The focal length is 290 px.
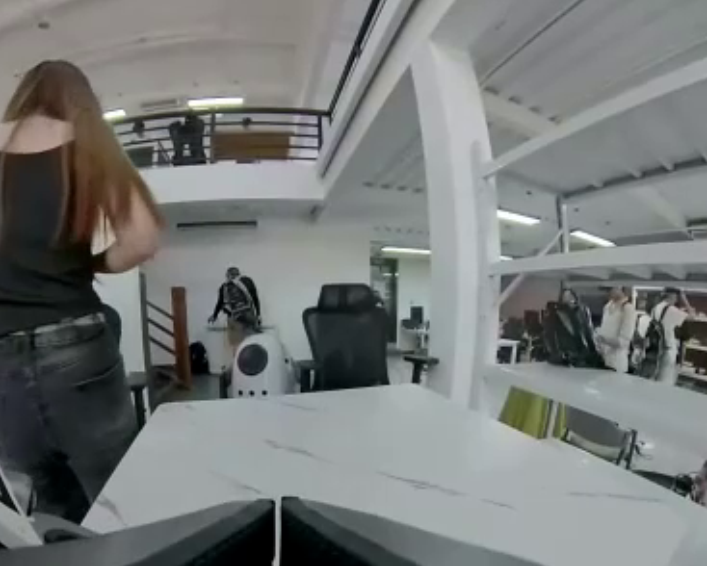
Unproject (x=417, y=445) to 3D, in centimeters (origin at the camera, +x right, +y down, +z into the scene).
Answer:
(11.5, 25.7, 43.6)

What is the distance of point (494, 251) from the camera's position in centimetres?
129.1

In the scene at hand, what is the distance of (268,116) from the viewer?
3.834 metres

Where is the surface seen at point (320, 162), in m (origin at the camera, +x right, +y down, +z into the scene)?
(-0.337, -1.413, 3.428)

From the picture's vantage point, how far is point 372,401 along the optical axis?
65.5 centimetres

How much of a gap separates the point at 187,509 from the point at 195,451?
0.148 meters

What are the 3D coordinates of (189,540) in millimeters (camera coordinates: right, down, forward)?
(-41, 68, 50)

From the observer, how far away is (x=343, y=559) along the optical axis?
0.058m

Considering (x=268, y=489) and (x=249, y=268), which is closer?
(x=268, y=489)

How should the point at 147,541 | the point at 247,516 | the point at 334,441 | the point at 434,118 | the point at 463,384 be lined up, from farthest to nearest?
the point at 434,118 → the point at 463,384 → the point at 334,441 → the point at 247,516 → the point at 147,541

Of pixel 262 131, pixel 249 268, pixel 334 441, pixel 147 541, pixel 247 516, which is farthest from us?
pixel 249 268

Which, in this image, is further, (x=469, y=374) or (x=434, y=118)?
(x=434, y=118)

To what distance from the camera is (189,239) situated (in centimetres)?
397.3

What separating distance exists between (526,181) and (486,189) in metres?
0.229

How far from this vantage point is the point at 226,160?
3526 millimetres

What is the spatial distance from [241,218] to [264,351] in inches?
128.12

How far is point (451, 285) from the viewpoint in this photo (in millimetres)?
1298

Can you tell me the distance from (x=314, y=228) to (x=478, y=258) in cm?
363.9

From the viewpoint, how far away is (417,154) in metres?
3.111

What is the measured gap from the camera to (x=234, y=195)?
332.4cm

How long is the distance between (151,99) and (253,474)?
736.5cm

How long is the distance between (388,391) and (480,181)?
1.024m

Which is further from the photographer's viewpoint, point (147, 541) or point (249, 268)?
point (249, 268)
